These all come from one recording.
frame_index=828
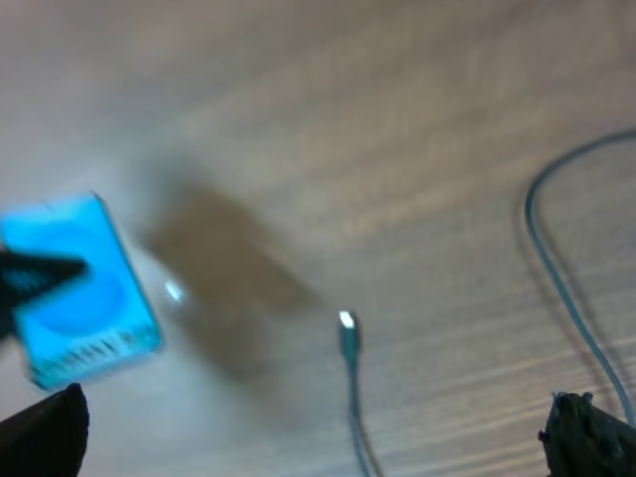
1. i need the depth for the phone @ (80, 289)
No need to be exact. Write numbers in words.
twenty-nine centimetres
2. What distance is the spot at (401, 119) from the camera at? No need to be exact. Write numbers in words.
thirty-five centimetres
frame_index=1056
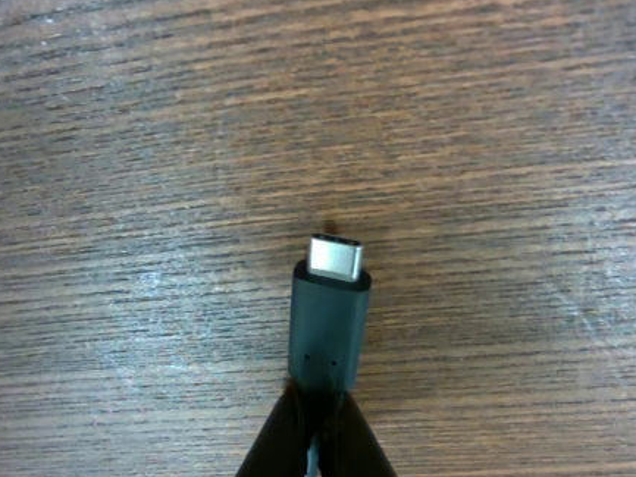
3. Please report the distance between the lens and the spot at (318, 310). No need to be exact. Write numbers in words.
eight centimetres
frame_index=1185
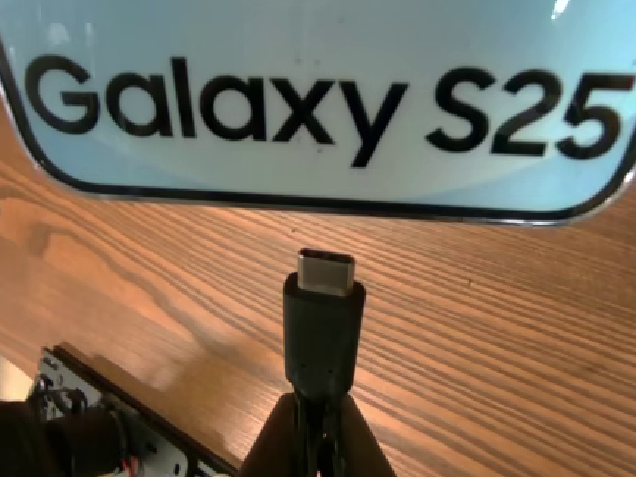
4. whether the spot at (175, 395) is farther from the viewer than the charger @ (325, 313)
yes
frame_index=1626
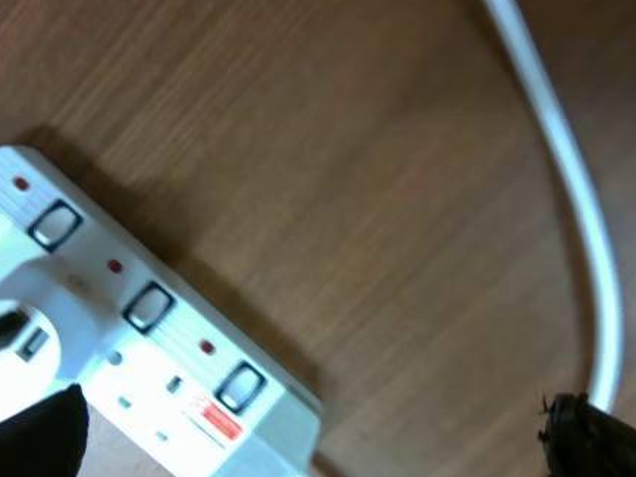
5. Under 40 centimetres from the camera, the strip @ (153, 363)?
yes
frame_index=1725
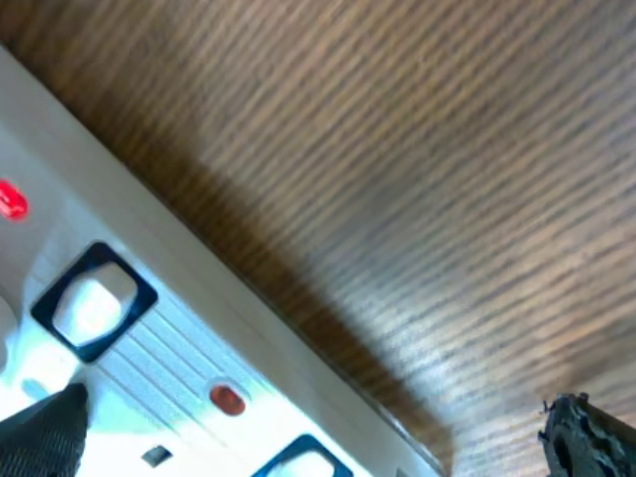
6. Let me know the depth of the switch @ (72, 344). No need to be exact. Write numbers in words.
nine centimetres
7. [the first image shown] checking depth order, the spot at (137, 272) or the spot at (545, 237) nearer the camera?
the spot at (545, 237)
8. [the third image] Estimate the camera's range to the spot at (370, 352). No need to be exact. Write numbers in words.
thirty-five centimetres
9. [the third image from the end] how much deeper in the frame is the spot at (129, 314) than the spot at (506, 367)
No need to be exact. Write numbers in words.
seventeen centimetres
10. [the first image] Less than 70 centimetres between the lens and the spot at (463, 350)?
yes
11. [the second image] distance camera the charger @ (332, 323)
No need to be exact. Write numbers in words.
eight centimetres
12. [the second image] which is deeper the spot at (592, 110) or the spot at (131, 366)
the spot at (131, 366)
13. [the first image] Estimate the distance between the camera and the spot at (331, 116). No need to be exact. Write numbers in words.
thirty-seven centimetres
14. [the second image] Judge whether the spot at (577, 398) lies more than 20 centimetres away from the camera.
no
